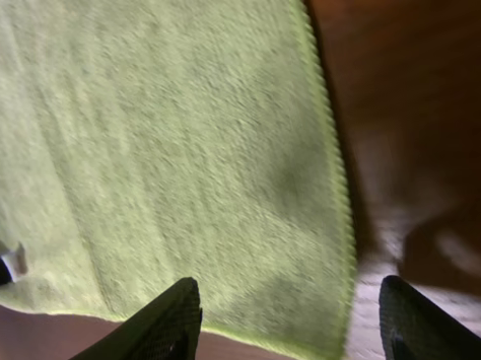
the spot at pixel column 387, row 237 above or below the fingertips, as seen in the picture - above
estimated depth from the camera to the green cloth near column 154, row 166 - 6 inches
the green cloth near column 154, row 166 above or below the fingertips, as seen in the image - above
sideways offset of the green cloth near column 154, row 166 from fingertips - left 2 inches
